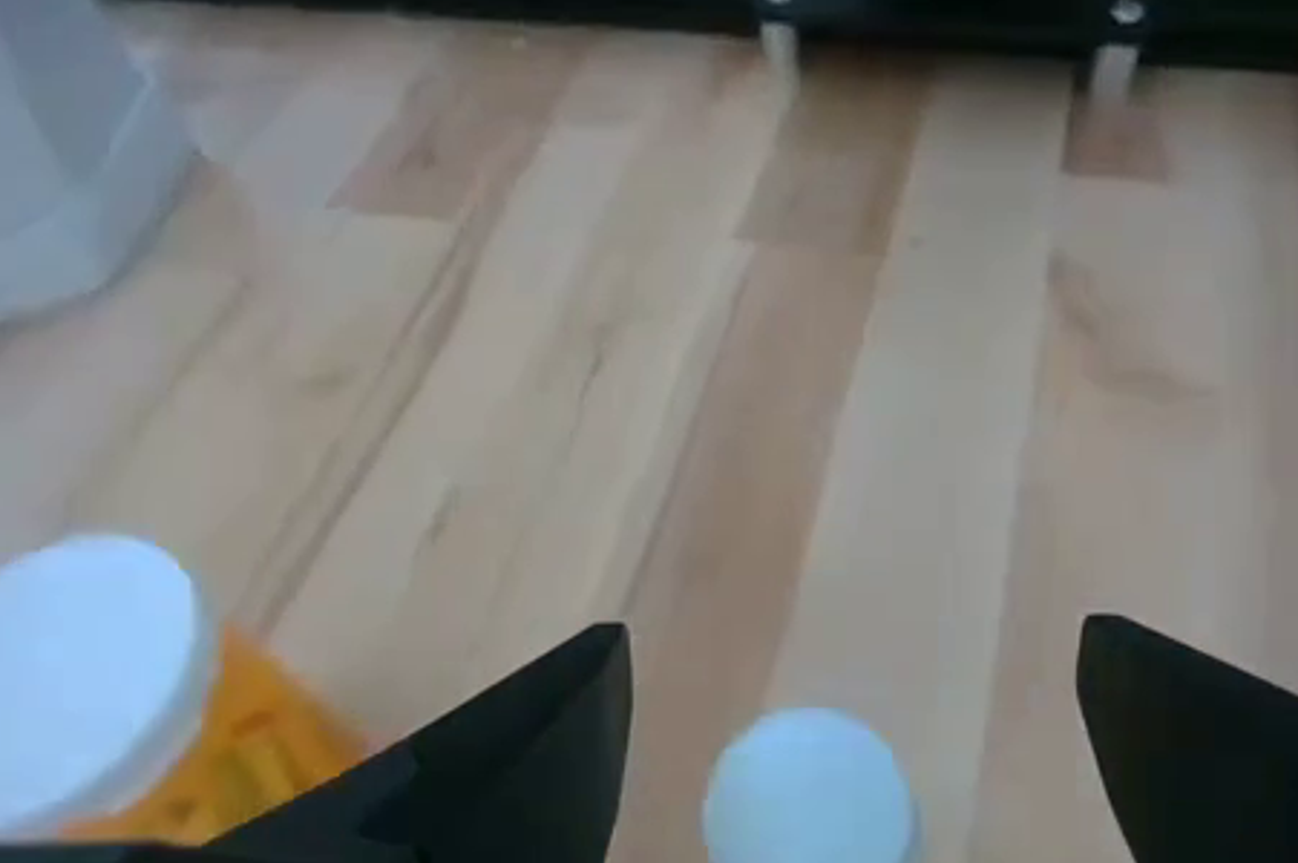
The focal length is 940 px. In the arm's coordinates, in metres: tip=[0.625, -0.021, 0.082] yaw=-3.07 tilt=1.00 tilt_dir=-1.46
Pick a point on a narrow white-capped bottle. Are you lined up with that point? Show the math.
Narrow white-capped bottle: pixel (810, 812)
Where the gripper would land if it went straight down: (848, 719)
Offset right in the image ≈ -0.005 m
Offset up in the image ≈ -0.012 m
Image right, in the arm's axes = (cos(yaw), sin(yaw)) = (cos(-3.07), sin(-3.07)) = (-0.997, -0.072)
Image up, in the arm's axes = (-sin(yaw), cos(yaw)) = (0.072, -0.997)
Move = offset right * image right + offset up * image up = -0.005 * (-0.997, -0.072) + (-0.012) * (0.072, -0.997) = (0.004, 0.012) m
Goal = tip + move = (0.625, -0.021) + (0.004, 0.012) = (0.629, -0.009) m
Distance to move = sqrt(0.004^2 + 0.012^2) = 0.013 m
Lined up (within 0.02 m)? 0.013 < 0.02, so yes
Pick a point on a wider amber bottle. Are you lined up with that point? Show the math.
Wider amber bottle: pixel (50, 697)
Where the gripper would land if it went straight down: (848, 719)
Offset right in the image ≈ -0.113 m
Offset up in the image ≈ 0.006 m
Image right, in the arm's axes = (cos(yaw), sin(yaw)) = (cos(-3.07), sin(-3.07)) = (-0.997, -0.072)
Image up, in the arm's axes = (-sin(yaw), cos(yaw)) = (0.072, -0.997)
Move = offset right * image right + offset up * image up = -0.113 * (-0.997, -0.072) + 0.006 * (0.072, -0.997) = (0.113, 0.002) m
Goal = tip + move = (0.625, -0.021) + (0.113, 0.002) = (0.738, -0.019) m
Distance to move = sqrt(0.113^2 + 0.002^2) = 0.113 m
Lined up (within 0.02 m)? 0.113 >= 0.02, so no
